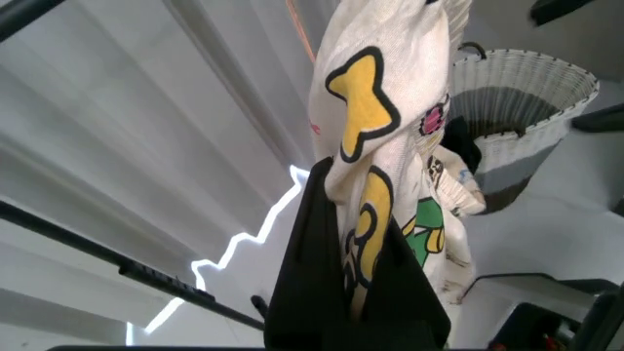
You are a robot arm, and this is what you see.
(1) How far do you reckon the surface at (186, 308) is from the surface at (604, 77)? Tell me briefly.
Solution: Estimated: 1.98 m.
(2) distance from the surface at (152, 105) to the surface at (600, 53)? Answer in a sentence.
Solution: It comes to 1.69 m.
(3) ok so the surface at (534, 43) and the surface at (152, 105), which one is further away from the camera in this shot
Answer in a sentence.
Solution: The more distant is the surface at (534, 43).
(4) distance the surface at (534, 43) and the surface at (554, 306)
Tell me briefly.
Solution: Around 1.22 m, point to point.
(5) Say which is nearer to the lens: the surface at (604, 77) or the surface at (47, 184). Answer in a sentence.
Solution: The surface at (47, 184) is in front.
